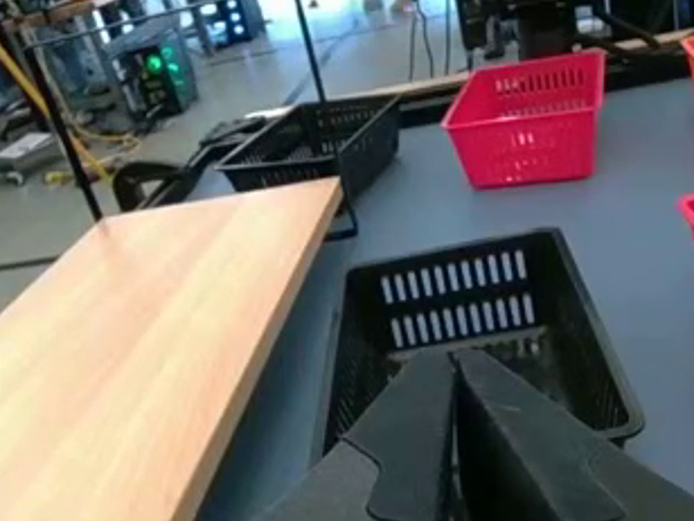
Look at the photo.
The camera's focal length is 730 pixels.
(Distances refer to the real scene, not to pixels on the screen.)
The estimated distance from the spot at pixel column 19, row 506 to the spot at pixel column 472, row 199 is 37.6 centimetres.
Along the camera's viewing axis, the spot at pixel column 32, row 479 is 30.8 centimetres out.
The spot at pixel column 472, row 199 is at a depth of 55.8 centimetres.
The spot at pixel column 127, row 177 sits 71.7 centimetres from the camera.
Of the spot at pixel column 375, row 438 and the spot at pixel column 19, row 506, the lower depth value goes to the spot at pixel column 375, row 438.
The Euclidean distance from the spot at pixel column 438, row 285 to the spot at pixel column 127, row 177 measures 42.6 centimetres.
